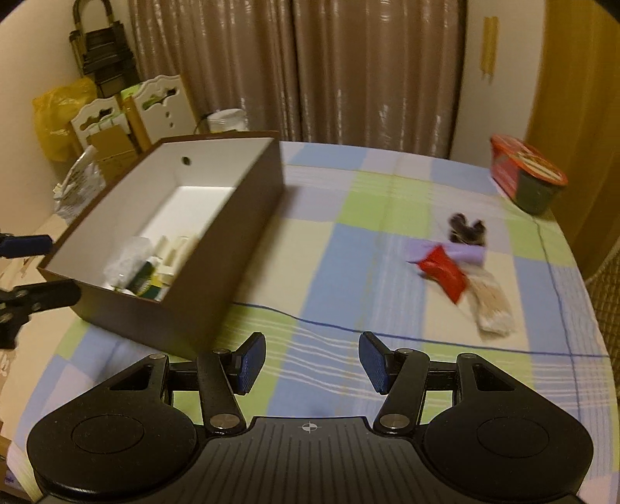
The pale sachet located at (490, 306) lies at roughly 0.291 meters from the camera.
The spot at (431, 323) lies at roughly 0.312 meters from the camera.
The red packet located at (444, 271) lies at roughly 0.329 meters from the camera.
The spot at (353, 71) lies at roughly 1.195 meters from the camera.
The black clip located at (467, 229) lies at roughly 0.370 meters from the camera.
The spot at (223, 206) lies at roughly 0.289 meters from the camera.
